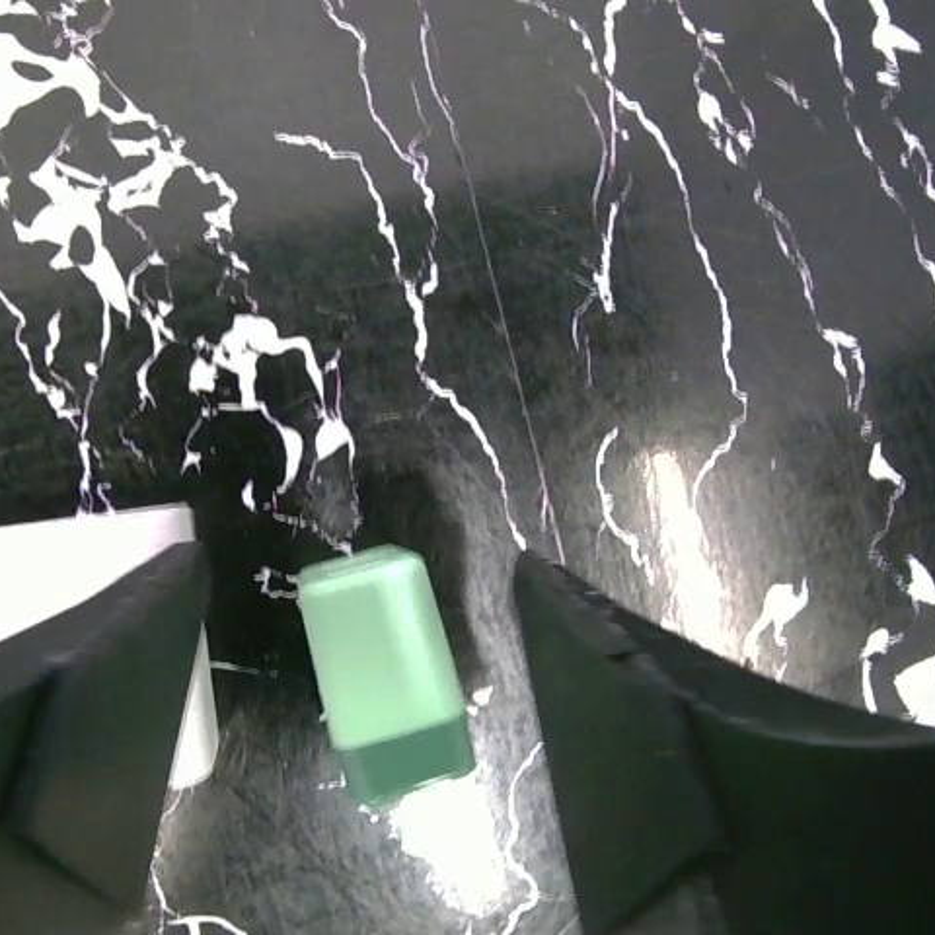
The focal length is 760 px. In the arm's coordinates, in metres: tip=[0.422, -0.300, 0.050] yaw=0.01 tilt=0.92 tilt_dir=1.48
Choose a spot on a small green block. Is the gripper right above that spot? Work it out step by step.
Small green block: at (386, 673)
Going straight down, the gripper lands at: (359, 573)
Error right in the image ≈ 0.005 m
Error up in the image ≈ -0.018 m
Image right, in the arm's axes = (cos(yaw), sin(yaw)) = (cos(0.01), sin(0.01)) = (1.000, 0.010)
Image up, in the arm's axes = (-sin(yaw), cos(yaw)) = (-0.010, 1.000)
Move = error right · image right + error up · image up = 0.005 · (1.000, 0.010) + (-0.018) · (-0.010, 1.000) = (0.005, -0.018) m
Goal = tip + move = (0.422, -0.300) + (0.005, -0.018) = (0.427, -0.318) m
Distance to move = √(0.005² + (-0.018)²) = 0.019 m
Lined up (within 0.02 m)? 0.019 < 0.02, so yes
